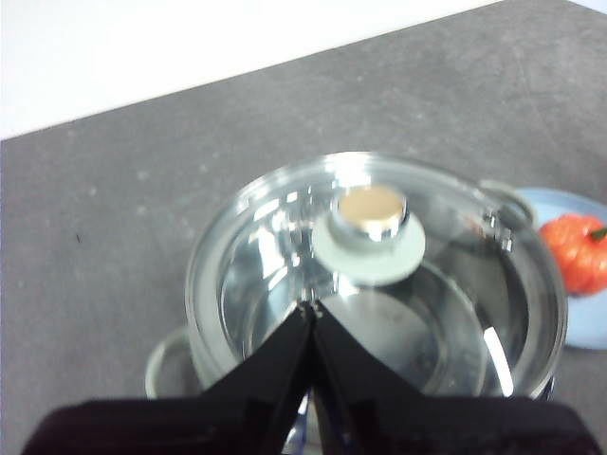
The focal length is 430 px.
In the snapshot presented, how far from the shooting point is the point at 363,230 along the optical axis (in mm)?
238

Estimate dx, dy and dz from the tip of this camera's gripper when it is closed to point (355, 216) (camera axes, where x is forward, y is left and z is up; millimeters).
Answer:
(112, -25, 34)

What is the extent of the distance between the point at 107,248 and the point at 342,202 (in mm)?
356

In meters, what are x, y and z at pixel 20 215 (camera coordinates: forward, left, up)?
(0.544, 0.365, 0.016)

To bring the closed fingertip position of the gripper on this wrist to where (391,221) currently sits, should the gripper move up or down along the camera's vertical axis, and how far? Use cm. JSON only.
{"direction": "up", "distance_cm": 3.1}

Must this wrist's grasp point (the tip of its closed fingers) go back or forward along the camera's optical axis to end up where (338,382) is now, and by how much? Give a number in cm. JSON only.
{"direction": "back", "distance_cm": 4.9}

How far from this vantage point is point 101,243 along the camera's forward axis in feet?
1.66

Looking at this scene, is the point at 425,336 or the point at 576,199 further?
the point at 576,199

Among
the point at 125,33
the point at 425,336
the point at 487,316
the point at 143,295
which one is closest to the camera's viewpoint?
the point at 487,316

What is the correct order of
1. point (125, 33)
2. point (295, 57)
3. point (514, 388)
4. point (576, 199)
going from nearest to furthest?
point (514, 388)
point (576, 199)
point (125, 33)
point (295, 57)

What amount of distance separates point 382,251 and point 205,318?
11.9 cm

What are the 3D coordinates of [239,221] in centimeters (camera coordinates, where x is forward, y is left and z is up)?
(33.3, 5.5, 0.5)

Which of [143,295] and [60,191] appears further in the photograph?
[60,191]

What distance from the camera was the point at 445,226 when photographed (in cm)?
34.9

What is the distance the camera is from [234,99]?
0.73m

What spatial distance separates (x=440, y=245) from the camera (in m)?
0.36

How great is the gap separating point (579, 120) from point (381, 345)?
0.51 metres

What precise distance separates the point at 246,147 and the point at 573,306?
45.2 cm

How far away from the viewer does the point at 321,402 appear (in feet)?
0.33

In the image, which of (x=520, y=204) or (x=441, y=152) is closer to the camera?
(x=520, y=204)

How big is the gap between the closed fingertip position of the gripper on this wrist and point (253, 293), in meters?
0.21

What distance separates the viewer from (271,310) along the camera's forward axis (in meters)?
0.35

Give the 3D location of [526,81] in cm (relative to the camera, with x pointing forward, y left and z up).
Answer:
(73.8, -36.8, 25.0)

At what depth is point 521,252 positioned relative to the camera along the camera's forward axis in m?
0.30

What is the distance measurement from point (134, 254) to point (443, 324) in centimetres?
34.2

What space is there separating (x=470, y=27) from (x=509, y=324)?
2.615 feet

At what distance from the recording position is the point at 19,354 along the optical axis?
0.41 meters
